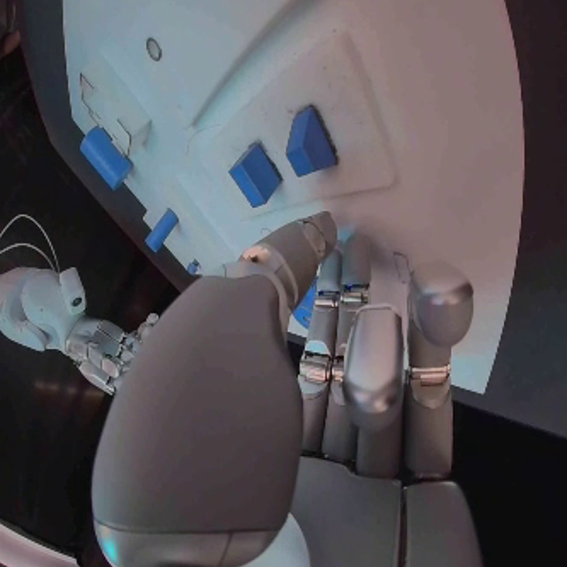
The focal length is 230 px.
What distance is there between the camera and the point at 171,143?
0.165 m

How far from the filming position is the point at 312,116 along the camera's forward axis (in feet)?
0.275

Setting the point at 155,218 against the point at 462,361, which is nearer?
the point at 462,361

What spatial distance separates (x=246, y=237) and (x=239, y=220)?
1.8 cm

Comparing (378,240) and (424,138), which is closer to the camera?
(424,138)

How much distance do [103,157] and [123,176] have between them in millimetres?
31

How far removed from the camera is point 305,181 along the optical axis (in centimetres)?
11.6

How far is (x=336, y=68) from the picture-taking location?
0.232 ft

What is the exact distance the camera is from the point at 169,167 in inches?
7.53

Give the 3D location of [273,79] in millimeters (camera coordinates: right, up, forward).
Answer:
(-4, 72, 87)

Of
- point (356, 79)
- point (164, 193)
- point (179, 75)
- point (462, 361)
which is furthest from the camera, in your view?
point (164, 193)

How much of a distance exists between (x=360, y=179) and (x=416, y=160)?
0.085ft

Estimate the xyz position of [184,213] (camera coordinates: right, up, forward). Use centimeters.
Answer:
(-9.9, 5.9, 21.9)

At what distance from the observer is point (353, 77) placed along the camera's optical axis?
0.231 feet

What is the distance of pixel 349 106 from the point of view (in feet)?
0.255

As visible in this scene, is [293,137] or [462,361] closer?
[293,137]

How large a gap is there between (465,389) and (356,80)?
0.208 m

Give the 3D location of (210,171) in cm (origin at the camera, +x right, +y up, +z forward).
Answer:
(-5.3, 6.7, 15.9)

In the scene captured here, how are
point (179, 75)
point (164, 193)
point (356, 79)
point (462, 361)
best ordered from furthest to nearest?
1. point (164, 193)
2. point (462, 361)
3. point (179, 75)
4. point (356, 79)

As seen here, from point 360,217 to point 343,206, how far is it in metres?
0.010

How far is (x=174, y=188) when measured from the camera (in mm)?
207

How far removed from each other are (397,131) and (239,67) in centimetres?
7.4

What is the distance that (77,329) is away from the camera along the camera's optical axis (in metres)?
0.268
